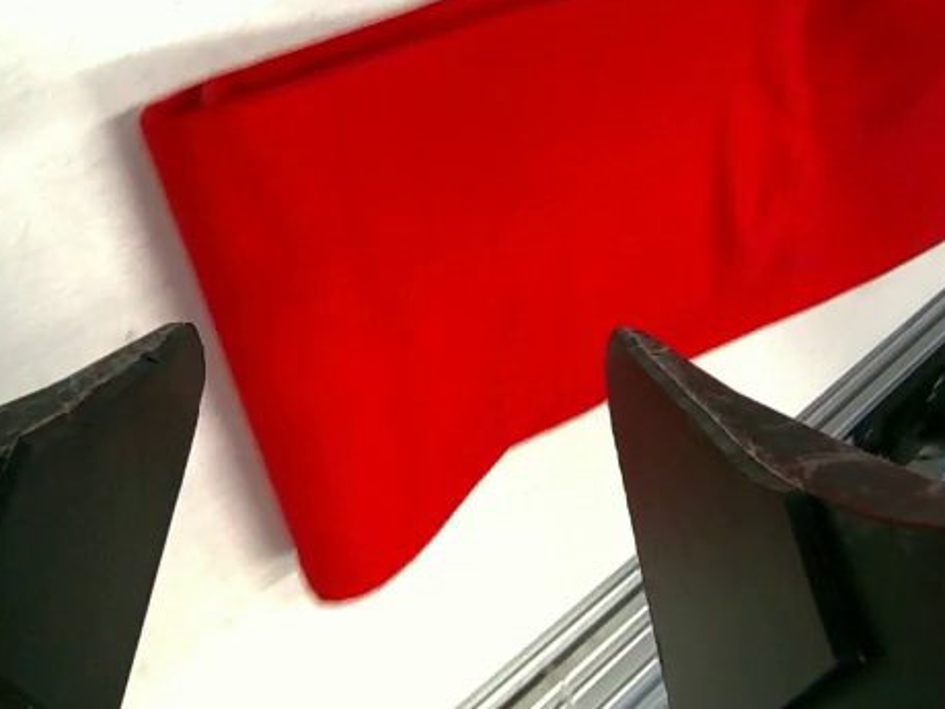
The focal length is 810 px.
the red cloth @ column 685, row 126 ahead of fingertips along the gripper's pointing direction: 8 inches.
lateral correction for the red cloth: Right.
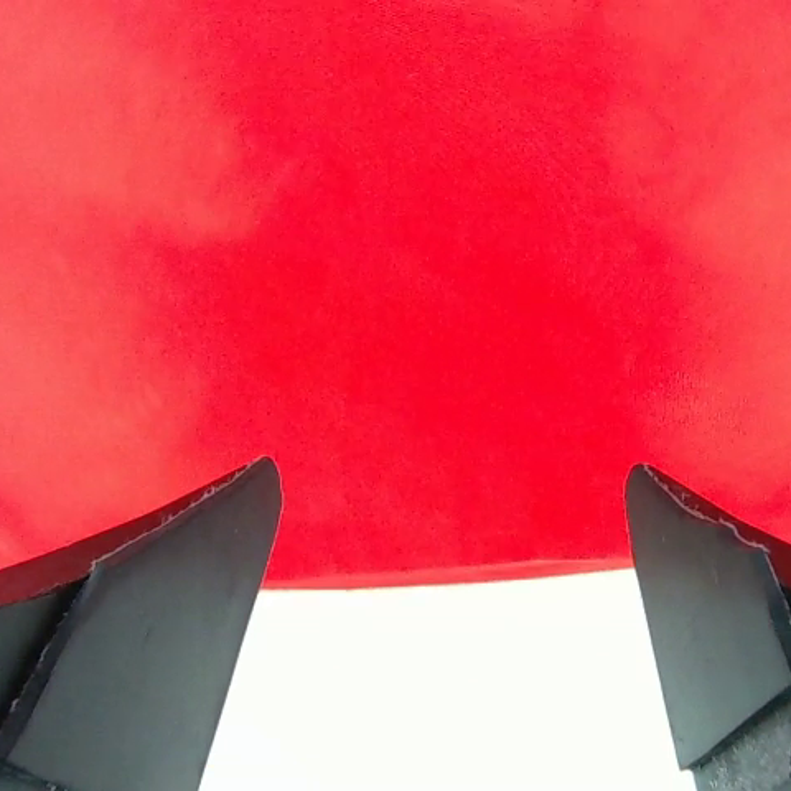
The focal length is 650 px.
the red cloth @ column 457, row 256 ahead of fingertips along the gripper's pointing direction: 3 inches.
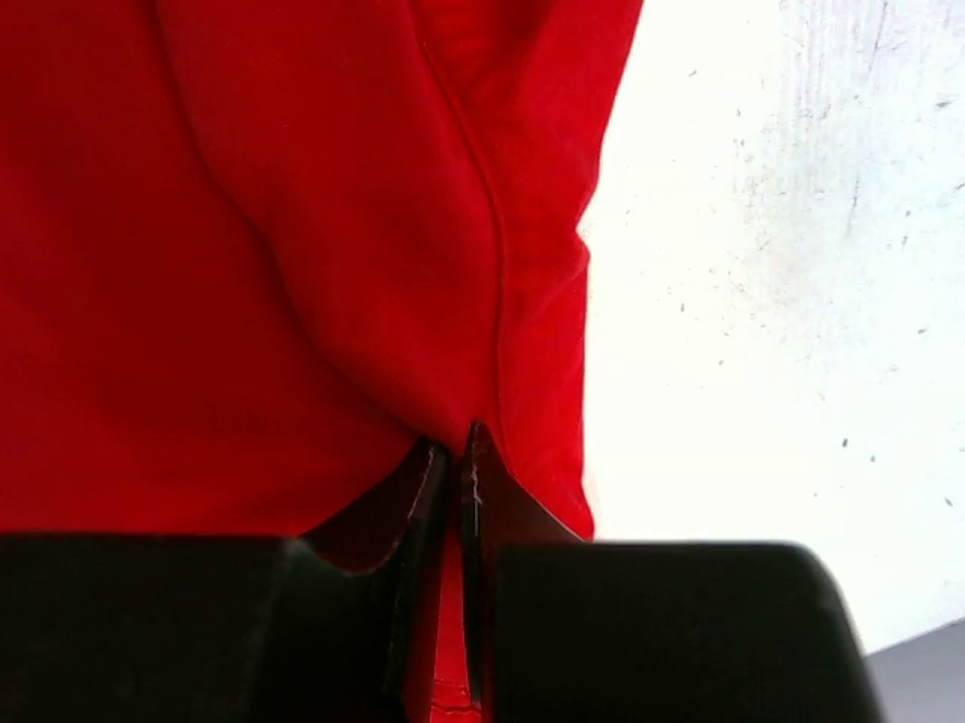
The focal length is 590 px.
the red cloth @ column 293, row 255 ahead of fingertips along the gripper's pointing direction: 1 inch.
